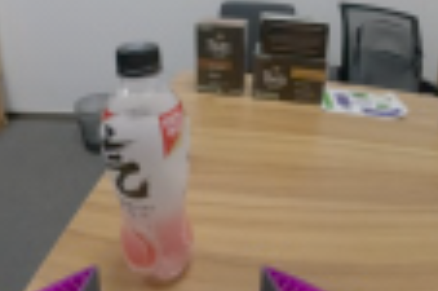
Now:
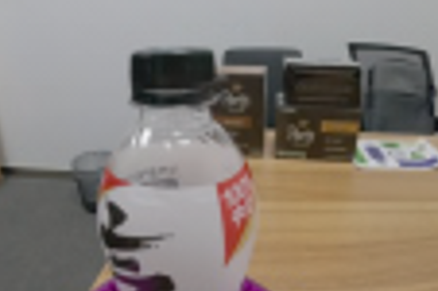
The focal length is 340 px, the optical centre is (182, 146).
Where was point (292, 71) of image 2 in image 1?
[267, 25]
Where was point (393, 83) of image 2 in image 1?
[380, 43]
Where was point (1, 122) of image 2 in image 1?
[7, 68]
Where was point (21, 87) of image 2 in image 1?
[26, 34]
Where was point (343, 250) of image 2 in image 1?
[294, 170]
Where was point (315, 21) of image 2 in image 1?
out of view
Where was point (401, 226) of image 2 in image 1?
[349, 159]
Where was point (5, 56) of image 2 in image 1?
[11, 5]
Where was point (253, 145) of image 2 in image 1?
[234, 85]
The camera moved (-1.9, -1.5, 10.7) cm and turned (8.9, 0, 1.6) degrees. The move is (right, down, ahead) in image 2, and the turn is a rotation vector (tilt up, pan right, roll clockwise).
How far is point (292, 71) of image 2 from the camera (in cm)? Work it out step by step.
In image 1: (267, 25)
Lens distortion: too large to triangulate
Depth ≈ 52.1 cm
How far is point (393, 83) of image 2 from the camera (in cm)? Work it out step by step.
In image 1: (380, 43)
Lens distortion: too large to triangulate
Depth ≈ 114.5 cm
